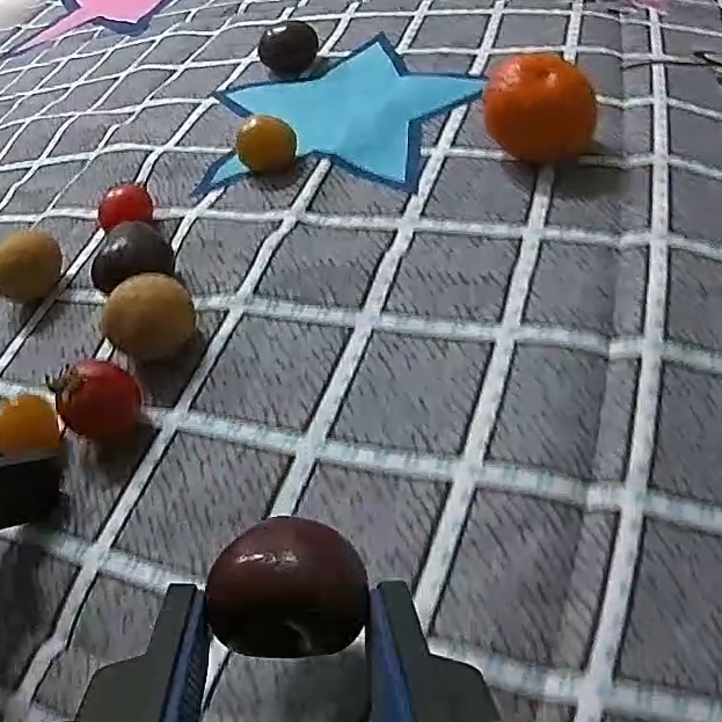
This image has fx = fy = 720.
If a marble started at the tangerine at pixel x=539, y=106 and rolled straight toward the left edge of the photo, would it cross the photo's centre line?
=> yes
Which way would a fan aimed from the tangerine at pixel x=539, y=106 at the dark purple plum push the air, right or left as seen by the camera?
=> left
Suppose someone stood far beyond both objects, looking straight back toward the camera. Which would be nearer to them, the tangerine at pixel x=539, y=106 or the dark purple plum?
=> the tangerine
